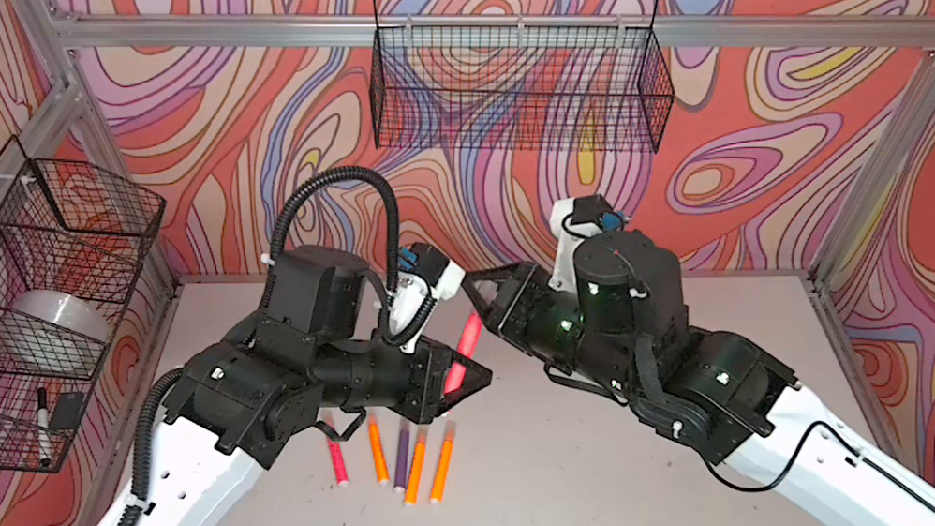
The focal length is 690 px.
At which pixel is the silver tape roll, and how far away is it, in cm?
(59, 331), 71.3 cm
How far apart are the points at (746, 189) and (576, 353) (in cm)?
78.4
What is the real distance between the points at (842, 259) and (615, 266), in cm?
96.8
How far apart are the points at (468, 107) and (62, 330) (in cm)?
63.8
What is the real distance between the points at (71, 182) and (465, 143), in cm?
57.4
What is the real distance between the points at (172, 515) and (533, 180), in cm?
86.7
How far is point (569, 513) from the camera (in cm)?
94.2
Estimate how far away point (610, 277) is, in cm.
45.7
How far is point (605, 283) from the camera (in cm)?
46.3
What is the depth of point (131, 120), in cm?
102.6
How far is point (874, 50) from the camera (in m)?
0.984
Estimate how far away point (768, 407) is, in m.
0.461
